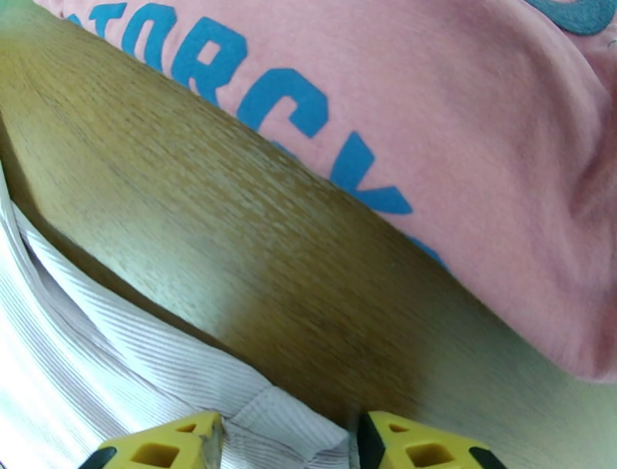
The fabric near (461, 116) stays where it is. Does the cloth near (95, 370) need to be moved left or right to reach it? Format: JSON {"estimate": "right"}
Should the gripper move down or up in the image to line up with the fabric near (461, 116)? Format: JSON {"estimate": "up"}
Which is true of the fabric near (461, 116) compared with the cloth near (95, 370): it is farther from the camera, or it is closer to the camera? Format: JSON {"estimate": "closer"}
With the fabric near (461, 116) as the fixed target, is the cloth near (95, 370) moved down or up in the image? Format: JSON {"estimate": "up"}
